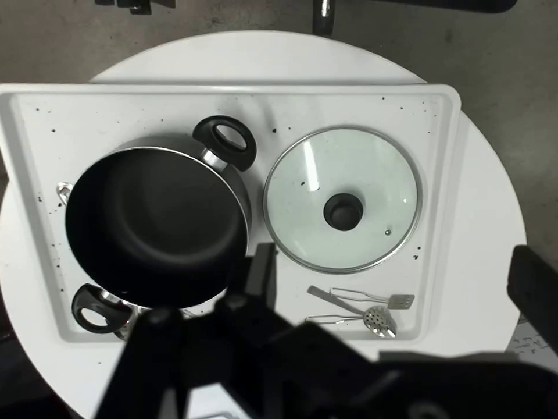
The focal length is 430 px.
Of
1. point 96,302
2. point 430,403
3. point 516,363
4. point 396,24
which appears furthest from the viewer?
point 396,24

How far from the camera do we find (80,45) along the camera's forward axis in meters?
1.401

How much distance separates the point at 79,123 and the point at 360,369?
66.1 cm

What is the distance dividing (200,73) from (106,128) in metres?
0.166

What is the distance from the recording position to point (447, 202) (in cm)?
65.5

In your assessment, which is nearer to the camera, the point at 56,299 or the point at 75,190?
the point at 75,190

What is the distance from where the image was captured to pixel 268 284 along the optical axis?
0.423 feet

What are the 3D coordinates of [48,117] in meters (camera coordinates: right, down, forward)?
(-0.332, -0.134, 0.646)

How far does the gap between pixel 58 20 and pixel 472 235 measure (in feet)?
4.496

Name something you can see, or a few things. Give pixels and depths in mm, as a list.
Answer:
- tray (229,89): 597 mm
- pot (159,226): 713 mm

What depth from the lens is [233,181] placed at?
585mm

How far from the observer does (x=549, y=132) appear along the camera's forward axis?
142.9cm

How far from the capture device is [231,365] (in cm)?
11.6

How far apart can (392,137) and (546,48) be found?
3.519 feet

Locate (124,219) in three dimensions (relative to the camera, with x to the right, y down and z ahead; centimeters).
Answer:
(-24.6, 1.5, 70.6)

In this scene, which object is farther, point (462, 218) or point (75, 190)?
point (462, 218)

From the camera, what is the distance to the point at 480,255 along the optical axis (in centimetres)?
68.7

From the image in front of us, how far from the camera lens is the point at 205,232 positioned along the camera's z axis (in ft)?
2.334
